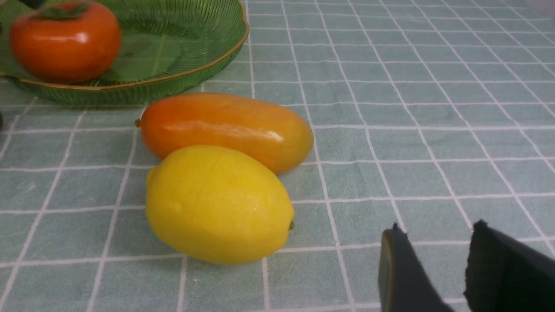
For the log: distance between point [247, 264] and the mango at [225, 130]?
roughly 3.3 in
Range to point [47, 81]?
roughly 12.9 in
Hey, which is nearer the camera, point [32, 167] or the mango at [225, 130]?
the mango at [225, 130]
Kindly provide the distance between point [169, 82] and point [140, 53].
roughly 4.0 in
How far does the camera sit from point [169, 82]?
roughly 13.1 in
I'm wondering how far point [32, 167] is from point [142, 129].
roughly 3.9 in
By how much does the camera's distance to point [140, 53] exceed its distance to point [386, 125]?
roughly 2.2 in
